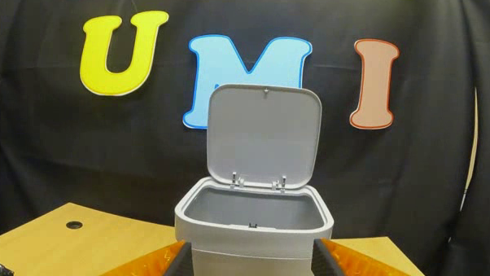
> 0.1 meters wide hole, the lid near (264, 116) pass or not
Nope
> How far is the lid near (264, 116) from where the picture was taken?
The depth is 43.1 centimeters.
